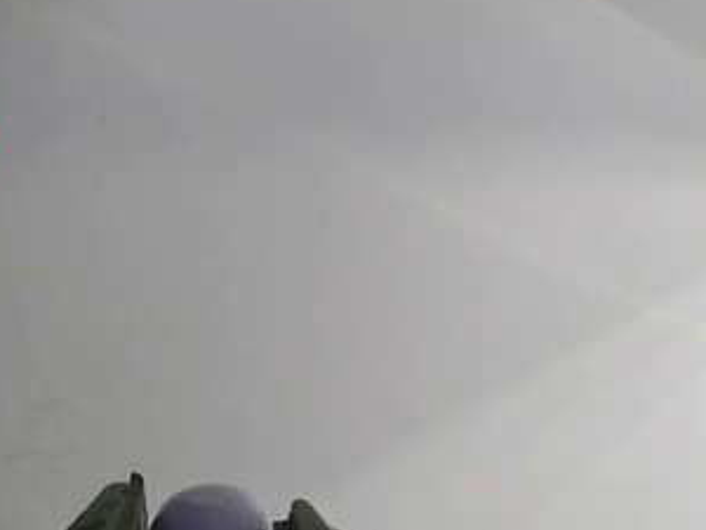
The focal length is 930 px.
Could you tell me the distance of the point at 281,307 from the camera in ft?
2.698

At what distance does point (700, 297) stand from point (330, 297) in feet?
1.283

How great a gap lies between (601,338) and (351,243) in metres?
0.276

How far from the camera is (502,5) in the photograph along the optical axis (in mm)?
889

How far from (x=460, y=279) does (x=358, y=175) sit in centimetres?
13.7

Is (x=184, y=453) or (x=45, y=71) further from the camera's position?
(x=184, y=453)

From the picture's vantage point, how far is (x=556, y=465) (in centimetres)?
92.9

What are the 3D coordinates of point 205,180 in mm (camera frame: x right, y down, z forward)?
(-126, -72, 795)

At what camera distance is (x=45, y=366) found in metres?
0.750

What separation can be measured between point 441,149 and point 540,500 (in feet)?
1.167

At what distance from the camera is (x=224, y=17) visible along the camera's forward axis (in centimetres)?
79.7

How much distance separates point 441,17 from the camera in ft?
2.847

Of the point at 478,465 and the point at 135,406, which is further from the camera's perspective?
the point at 478,465

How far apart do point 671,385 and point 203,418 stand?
1.580 feet

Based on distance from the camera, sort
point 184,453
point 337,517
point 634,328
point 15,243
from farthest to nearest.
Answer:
point 634,328 > point 337,517 > point 184,453 > point 15,243

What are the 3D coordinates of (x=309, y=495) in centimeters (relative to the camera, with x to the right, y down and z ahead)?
(-4.0, 21.2, 83.8)

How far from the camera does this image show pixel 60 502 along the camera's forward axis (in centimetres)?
75.9

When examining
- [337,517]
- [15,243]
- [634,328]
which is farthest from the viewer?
[634,328]

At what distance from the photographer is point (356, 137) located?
0.843 m

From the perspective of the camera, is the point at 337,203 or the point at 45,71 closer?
the point at 45,71

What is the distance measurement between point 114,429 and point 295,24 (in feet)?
1.248

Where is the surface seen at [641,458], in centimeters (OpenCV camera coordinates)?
(29.0, 19.7, 96.4)

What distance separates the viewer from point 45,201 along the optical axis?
0.746 meters
